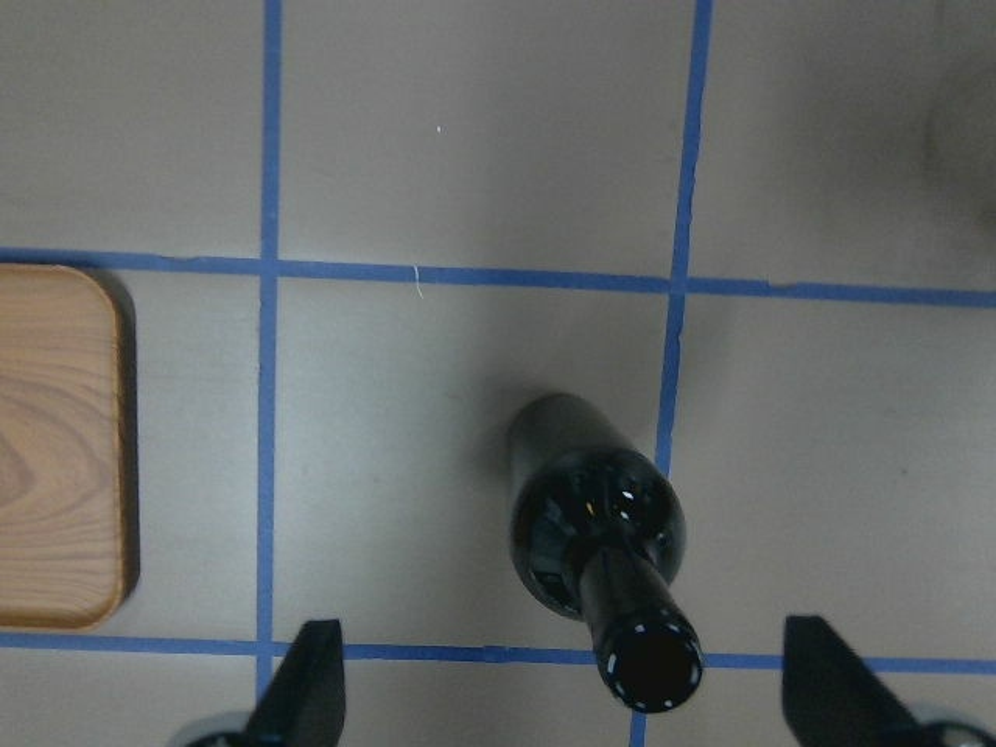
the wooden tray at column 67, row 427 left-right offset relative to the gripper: 27.5 cm left
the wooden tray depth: 43.3 cm
